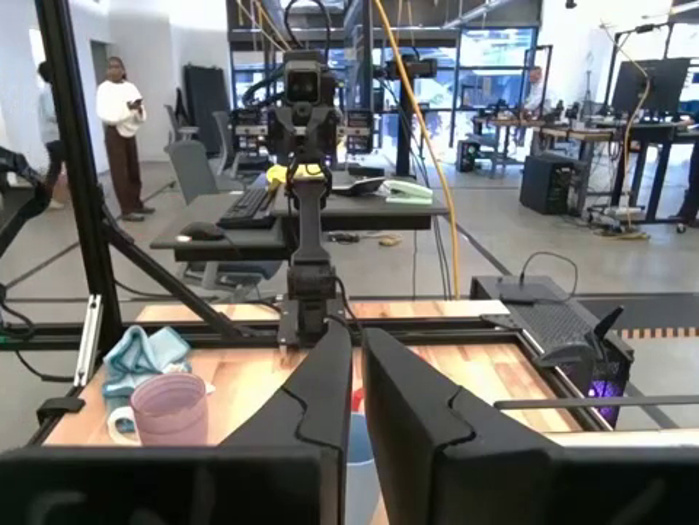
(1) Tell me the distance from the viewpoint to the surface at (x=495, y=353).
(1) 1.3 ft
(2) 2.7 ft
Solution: 2
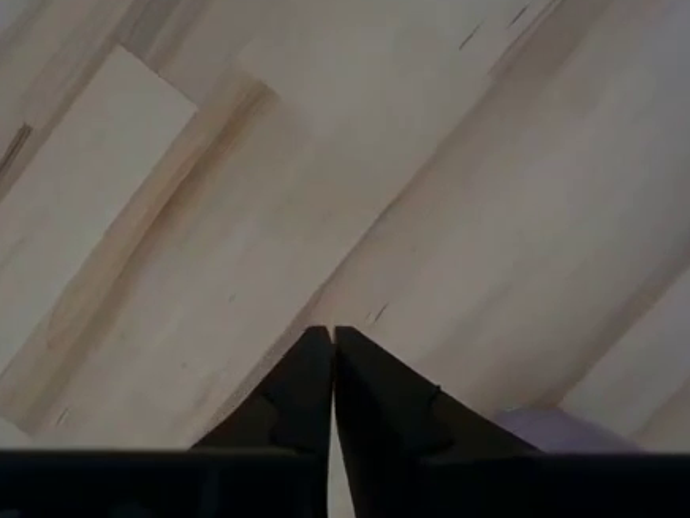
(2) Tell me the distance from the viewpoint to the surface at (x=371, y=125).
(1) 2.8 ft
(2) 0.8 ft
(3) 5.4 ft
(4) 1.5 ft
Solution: 2
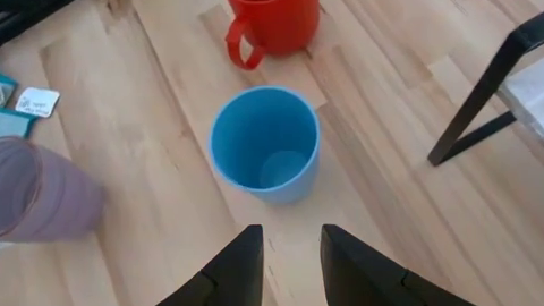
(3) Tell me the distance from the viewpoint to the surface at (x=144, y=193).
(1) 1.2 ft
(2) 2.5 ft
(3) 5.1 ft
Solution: 1
